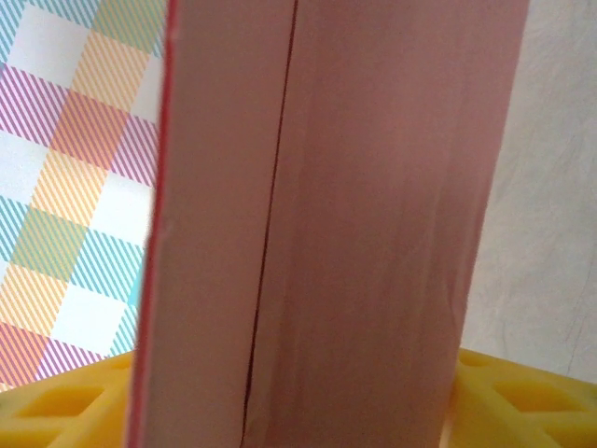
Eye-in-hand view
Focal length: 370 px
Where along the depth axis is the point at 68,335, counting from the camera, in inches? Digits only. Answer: 21.5
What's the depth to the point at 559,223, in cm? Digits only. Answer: 26.5
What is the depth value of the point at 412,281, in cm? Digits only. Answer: 6.6
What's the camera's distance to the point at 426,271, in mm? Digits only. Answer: 66
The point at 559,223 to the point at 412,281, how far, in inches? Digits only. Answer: 10.4
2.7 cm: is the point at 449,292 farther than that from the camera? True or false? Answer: true
